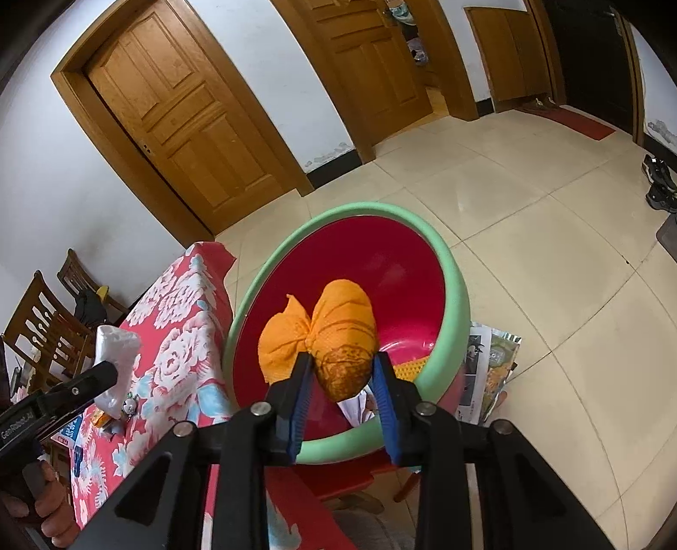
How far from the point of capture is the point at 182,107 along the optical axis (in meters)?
1.246

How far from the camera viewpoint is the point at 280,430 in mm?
69

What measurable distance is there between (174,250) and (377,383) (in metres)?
1.985

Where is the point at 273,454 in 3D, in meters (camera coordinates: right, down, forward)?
(-0.019, 0.052, 0.063)

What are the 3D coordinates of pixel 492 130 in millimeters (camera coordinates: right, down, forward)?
(988, -955, 1305)

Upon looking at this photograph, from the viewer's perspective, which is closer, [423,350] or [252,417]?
[252,417]

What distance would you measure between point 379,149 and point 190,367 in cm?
180.6

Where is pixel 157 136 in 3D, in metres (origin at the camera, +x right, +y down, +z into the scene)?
(-1.251, -0.990, 1.319)

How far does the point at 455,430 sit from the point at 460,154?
1.528 meters

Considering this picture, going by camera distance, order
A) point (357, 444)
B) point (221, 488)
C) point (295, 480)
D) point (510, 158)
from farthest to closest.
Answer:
point (510, 158), point (295, 480), point (357, 444), point (221, 488)

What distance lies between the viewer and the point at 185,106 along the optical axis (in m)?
1.251

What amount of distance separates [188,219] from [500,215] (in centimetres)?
194.4

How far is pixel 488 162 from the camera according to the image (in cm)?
110.4

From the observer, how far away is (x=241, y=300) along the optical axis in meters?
1.239

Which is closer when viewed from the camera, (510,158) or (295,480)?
(295,480)

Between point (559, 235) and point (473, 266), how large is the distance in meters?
0.375

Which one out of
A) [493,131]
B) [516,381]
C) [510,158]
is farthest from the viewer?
[493,131]

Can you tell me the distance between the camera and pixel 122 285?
1649mm

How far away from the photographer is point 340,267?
331mm

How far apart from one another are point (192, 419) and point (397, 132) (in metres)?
2.123

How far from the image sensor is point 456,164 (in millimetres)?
1197

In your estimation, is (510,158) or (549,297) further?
(510,158)

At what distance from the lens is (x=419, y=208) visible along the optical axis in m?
1.089
